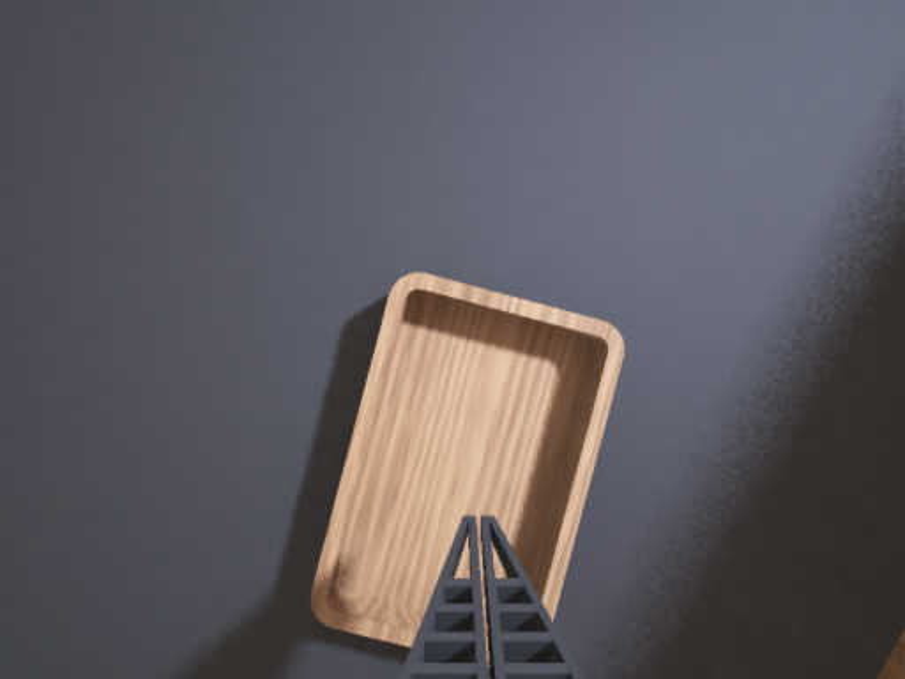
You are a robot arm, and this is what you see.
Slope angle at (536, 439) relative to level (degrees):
0
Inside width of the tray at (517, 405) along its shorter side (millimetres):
70
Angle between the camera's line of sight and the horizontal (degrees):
88
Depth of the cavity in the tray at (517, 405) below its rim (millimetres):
16
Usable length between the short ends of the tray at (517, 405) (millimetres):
111
